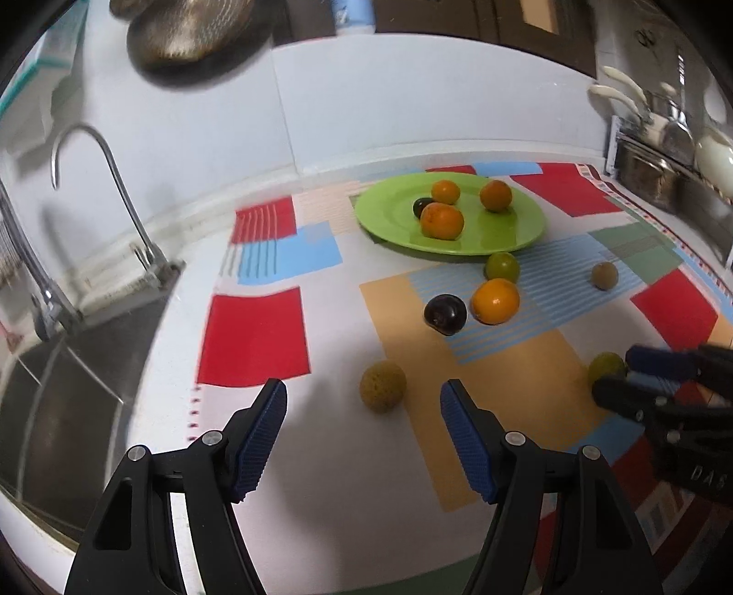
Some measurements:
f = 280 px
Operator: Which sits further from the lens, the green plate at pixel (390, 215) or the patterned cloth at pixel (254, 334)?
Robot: the green plate
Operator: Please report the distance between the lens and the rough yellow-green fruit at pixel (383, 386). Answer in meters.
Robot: 0.142 m
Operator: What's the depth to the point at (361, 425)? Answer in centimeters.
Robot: 14.7 cm
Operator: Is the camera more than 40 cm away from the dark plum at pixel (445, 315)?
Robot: nope
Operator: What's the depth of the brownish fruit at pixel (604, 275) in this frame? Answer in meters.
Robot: 0.178 m
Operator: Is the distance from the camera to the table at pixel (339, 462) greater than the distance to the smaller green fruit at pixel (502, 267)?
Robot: nope
